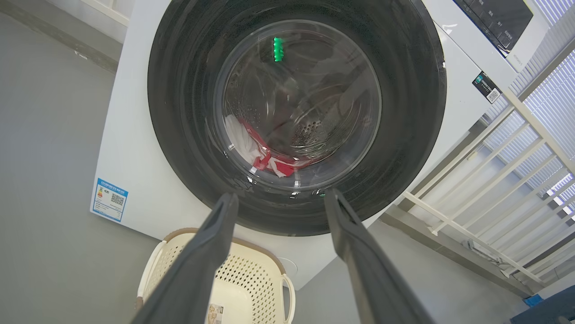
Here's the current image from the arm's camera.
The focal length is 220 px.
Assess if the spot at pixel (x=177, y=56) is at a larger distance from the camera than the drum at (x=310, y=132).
No

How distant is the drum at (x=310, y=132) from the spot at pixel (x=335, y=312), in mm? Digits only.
552

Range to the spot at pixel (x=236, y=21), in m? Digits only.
0.295

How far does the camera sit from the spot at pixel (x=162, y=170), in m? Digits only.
0.419

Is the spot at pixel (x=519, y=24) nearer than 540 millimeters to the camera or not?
Yes

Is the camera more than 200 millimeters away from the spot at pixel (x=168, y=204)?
Yes

